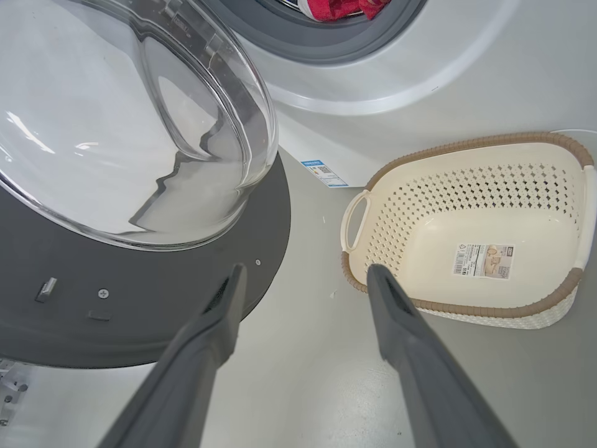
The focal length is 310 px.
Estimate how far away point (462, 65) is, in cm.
32.2
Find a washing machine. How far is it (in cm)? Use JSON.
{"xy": [448, 72], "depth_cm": 34.3}
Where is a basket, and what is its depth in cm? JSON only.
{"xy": [478, 223], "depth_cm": 49.9}
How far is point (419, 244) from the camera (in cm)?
56.1
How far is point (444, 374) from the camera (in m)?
0.065
